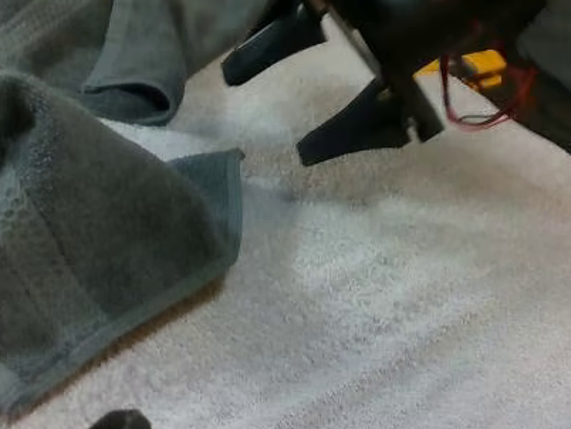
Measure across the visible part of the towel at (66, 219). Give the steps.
Real span ≈ 14.0 cm
Edges: (66, 100), (66, 377)
Apparent span = 377 - 100 = 277 px
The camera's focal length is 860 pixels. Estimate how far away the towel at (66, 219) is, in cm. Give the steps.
Depth = focal length × real span / apparent span = 860 × 14.0 / 277 = 43.5 cm
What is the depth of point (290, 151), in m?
0.646
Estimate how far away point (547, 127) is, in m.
1.222
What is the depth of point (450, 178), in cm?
67.5
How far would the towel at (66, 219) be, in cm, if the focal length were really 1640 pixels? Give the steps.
Depth = focal length × real span / apparent span = 1640 × 14.0 / 277 = 82.9 cm
